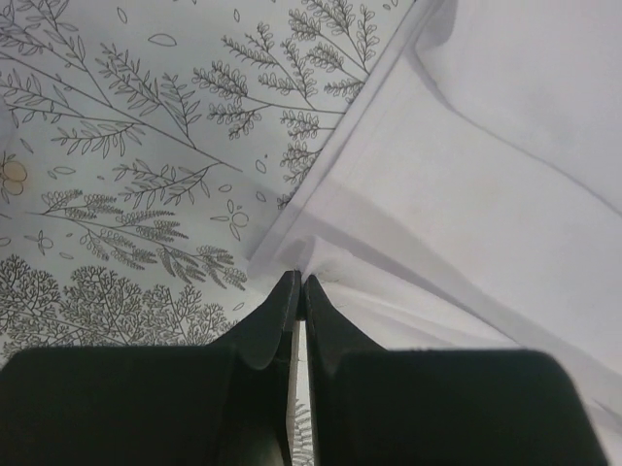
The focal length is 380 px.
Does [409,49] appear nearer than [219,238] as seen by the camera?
Yes

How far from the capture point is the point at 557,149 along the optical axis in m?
0.202

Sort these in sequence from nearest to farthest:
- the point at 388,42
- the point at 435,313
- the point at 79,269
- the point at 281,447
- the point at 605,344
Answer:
the point at 281,447 < the point at 388,42 < the point at 79,269 < the point at 435,313 < the point at 605,344

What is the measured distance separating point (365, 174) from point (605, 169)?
138 mm

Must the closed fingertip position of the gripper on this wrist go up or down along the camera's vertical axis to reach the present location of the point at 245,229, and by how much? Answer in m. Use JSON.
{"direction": "up", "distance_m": 0.022}

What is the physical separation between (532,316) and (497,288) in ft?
0.115

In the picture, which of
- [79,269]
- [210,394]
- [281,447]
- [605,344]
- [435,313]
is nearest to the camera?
[210,394]

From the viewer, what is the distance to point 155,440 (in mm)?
29

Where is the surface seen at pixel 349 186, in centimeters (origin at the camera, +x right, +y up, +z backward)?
(2.4, 2.6, -19.6)

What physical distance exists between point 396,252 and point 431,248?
0.069 feet

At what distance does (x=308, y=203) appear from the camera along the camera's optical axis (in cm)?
19.7

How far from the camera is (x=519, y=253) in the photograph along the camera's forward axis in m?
0.222

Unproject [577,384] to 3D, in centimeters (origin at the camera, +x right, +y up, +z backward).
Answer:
(19.2, -10.4, -26.3)

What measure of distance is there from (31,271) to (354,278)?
16.9 cm

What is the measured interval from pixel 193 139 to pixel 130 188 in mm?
40

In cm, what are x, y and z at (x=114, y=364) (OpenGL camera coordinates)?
(-1.6, -1.1, -3.3)

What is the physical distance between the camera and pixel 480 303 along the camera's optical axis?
0.232 m

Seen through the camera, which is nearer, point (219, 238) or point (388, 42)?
point (388, 42)

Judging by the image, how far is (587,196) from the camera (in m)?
0.214

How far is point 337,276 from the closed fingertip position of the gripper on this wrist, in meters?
0.065

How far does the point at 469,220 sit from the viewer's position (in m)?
0.211

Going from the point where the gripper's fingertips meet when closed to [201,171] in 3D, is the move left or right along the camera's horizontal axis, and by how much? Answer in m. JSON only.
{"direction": "left", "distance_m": 0.048}

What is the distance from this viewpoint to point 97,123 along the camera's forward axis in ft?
0.565

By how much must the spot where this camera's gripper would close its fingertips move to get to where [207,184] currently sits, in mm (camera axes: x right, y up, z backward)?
(-46, 43, -38)

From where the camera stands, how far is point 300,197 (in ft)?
0.641

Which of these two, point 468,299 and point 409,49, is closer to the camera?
point 409,49
